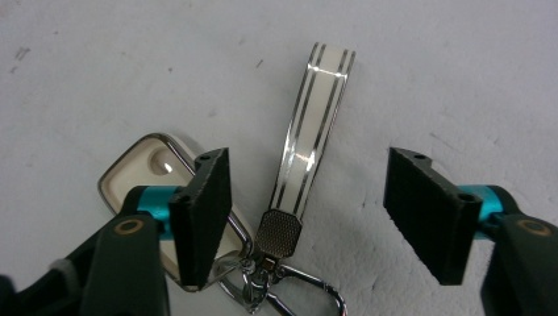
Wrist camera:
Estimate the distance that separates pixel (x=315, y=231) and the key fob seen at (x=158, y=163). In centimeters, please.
It's about 7.4 cm.
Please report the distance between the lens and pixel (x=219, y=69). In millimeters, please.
It's 137 mm away.
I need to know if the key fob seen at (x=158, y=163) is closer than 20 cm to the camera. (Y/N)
Y
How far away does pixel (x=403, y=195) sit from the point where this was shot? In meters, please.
About 0.084 m.
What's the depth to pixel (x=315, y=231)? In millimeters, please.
About 123 mm from the camera.
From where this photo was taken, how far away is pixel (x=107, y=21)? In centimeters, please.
14.7 cm or so.
